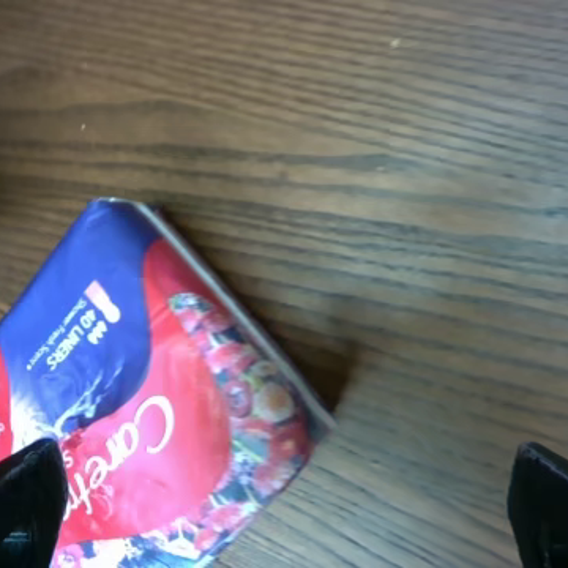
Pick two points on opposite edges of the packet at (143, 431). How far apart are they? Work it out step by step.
Physical span ≈ 11.3 cm
Edges: (23, 296), (235, 533)
Span in pixels = √((235 - 23)² + (533 - 296)²) = 318 px
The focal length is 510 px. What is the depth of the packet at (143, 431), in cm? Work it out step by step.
Distance = focal length · physical span / span in pixels = 510 · 11.3 / 318 = 18.1 cm
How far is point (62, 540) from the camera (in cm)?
18.3
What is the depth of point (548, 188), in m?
0.18
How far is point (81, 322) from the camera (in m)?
0.18
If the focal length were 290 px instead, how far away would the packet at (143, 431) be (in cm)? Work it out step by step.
Distance = focal length · physical span / span in pixels = 290 · 11.3 / 318 = 10.3 cm
